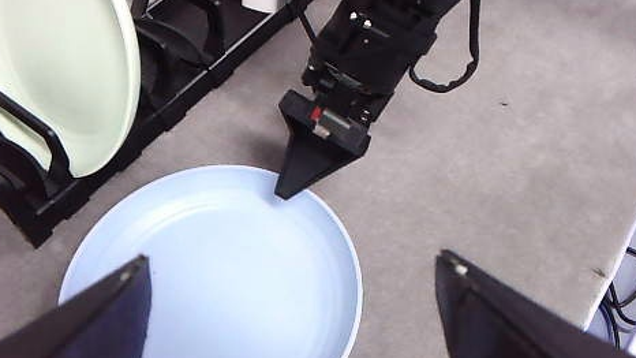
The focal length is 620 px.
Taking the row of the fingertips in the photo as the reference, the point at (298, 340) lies below it.
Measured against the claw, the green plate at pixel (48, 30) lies left.
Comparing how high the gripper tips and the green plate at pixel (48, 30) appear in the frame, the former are lower.
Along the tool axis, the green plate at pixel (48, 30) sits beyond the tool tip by 35.3 centimeters.
